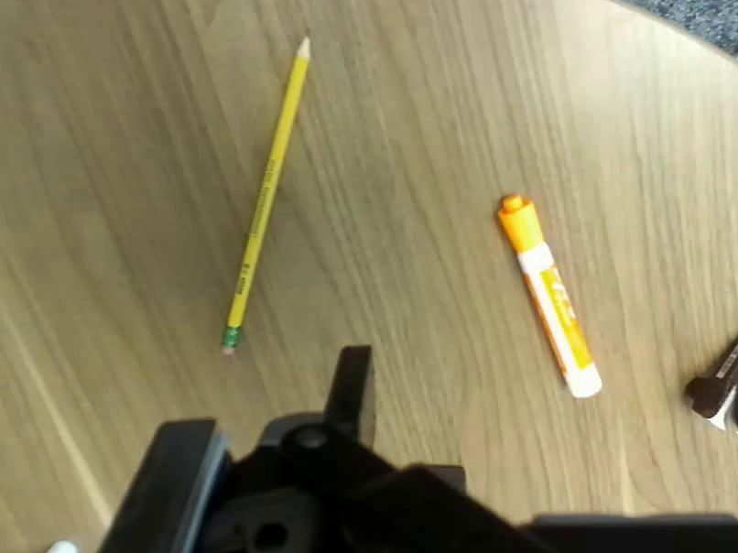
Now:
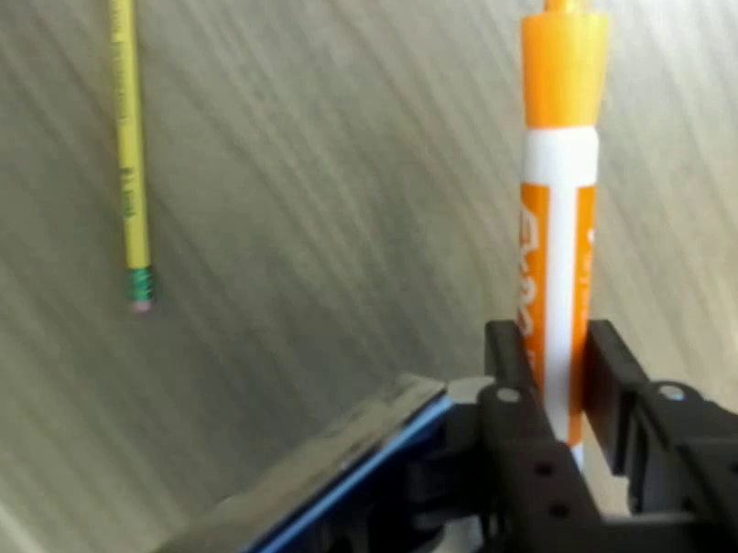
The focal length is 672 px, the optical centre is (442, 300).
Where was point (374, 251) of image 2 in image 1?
[398, 350]
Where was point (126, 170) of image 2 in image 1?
[246, 265]
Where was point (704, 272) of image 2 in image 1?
[612, 413]
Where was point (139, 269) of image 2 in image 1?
[233, 327]
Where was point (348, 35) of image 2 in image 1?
[417, 216]
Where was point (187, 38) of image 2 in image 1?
[310, 192]
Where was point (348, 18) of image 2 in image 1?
[420, 206]
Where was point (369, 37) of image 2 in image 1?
[431, 221]
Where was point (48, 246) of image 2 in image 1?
[173, 295]
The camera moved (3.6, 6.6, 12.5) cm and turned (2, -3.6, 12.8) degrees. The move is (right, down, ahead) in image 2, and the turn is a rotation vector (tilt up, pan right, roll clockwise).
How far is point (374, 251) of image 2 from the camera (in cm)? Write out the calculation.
In image 1: (398, 350)
Lens distortion: small
Corrected for the turn = (398, 350) rotated by (-2, 3.6, -12.8) degrees = (455, 377)
Shift in y = 377 - 251 = 126 px
Pixels from centre = 377 - 300 = 77 px
Depth = (focal length × move down - pixels from centre × move ahead) / shift = (672 × 6.6 - 77 × 12.5) / 126 = (4435.2 - 962.5) / 126 = 3472.7 / 126 = 27.6 cm
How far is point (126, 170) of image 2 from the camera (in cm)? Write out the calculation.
In image 1: (246, 265)
Lens distortion: small
Corrected for the turn = (246, 265) rotated by (-2, 3.6, -12.8) degrees = (291, 328)
Shift in x = 291 - 126 = 165 px
Pixels from centre = 291 - 442 = -151 px
Depth = (focal length × move right - pixels from centre × move ahead) / shift = (672 × 3.6 - (-151) × 12.5) / 165 = (2419.2 - (-1887.5)) / 165 = 4306.7 / 165 = 26.1 cm
